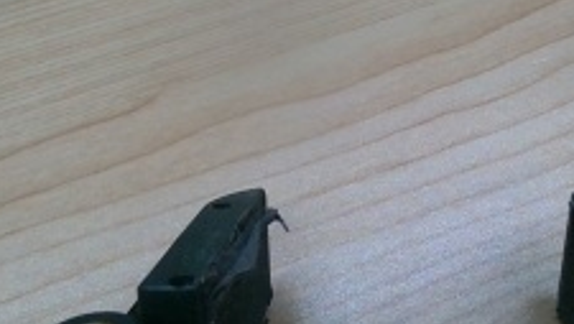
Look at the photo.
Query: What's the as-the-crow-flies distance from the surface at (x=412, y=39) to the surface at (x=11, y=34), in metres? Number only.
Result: 0.110
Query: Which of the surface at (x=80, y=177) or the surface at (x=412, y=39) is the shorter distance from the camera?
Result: surface at (x=80, y=177)
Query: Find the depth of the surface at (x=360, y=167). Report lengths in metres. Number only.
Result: 0.125
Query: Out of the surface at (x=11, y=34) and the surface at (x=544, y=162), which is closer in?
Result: surface at (x=544, y=162)
